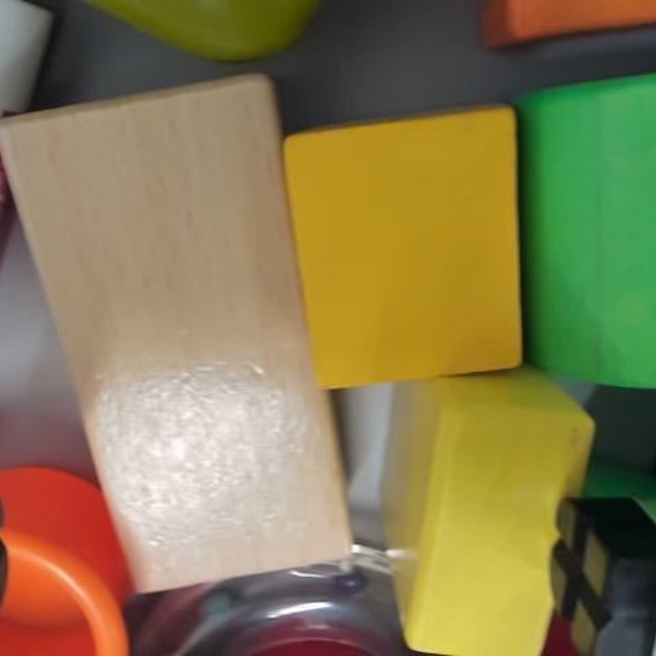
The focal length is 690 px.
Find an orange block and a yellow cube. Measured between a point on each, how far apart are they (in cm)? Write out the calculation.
Orange block: at (511, 21), depth ≈ 10.9 cm
Yellow cube: at (405, 204), depth ≈ 10.4 cm
Offset in the image plane ≈ 3.4 cm
Depth offset = 10.9 − 10.4 = 0.5 cm
Total distance = √(offset in the image plane² + depth offset²) = √(3.4² + 0.5²) = 3.4 cm
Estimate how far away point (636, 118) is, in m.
0.097
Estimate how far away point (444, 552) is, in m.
0.111
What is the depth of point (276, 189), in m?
0.115
